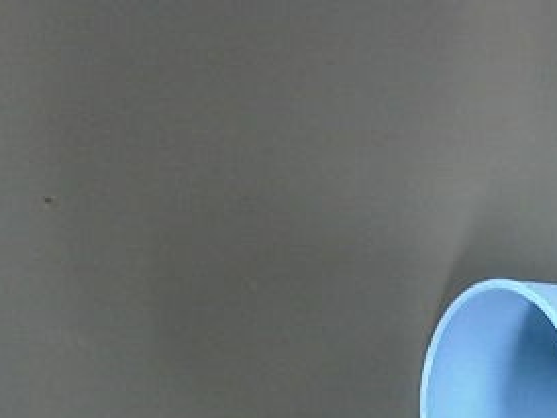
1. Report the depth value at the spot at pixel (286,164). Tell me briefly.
About 0.276m.
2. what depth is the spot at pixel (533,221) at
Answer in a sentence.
I'd say 0.304m.
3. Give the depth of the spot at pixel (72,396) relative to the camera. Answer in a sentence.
I'd estimate 0.265m.
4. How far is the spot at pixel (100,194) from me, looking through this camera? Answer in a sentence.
It's roughly 0.262m from the lens.
